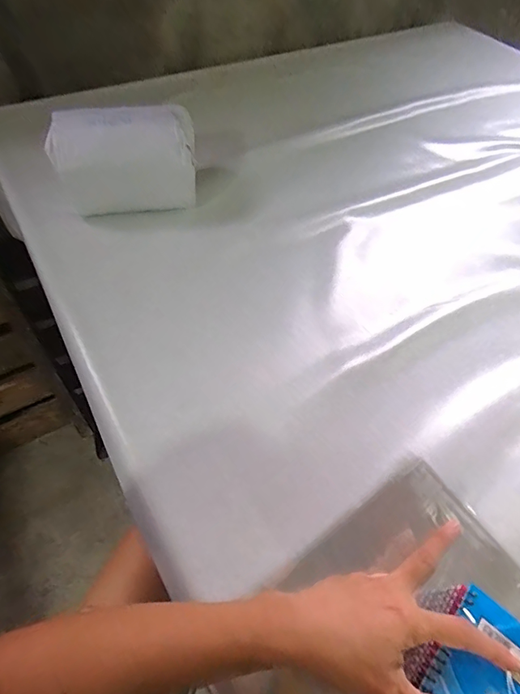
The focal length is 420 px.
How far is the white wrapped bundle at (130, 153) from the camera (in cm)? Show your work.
Endpoints: (44, 150), (194, 150)
Physical size ~ 20.8 cm
Size in pixels = 194 - 44 = 150 px
Depth = focal length * physical size / size in pixels = 420 * 20.8 / 150 = 58.2 cm
